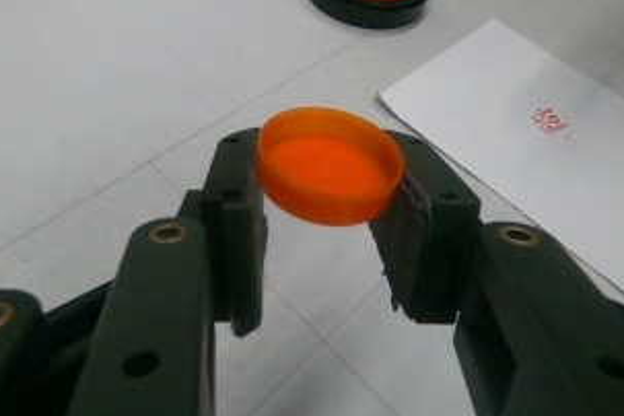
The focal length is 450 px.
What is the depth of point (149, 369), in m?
0.05
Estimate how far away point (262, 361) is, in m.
0.13
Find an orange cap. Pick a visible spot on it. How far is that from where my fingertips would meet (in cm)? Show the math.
Where the fingertips would meet: at (308, 191), depth: about 10.8 cm
Orange cap: at (328, 165), depth: about 7.9 cm
Ahead = object depth - fingertip depth = 7.9 - 10.8 = -2.9 cm
Right of the fingertips: about 0.2 cm
Down from the fingertips: about -0.3 cm
Total distance = sqrt(ahead^2 + right^2 + down^2) = sqrt((-2.9)^2 + 0.2^2 + (-0.3)^2) = 2.9 cm
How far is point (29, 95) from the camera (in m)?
0.18
